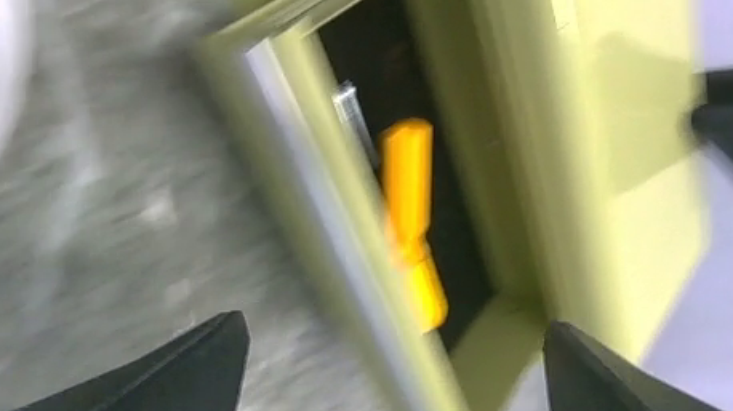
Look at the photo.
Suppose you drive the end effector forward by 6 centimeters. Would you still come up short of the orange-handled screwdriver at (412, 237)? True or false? true
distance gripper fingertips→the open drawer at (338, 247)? 0.091 meters
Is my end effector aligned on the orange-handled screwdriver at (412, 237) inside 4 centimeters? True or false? false
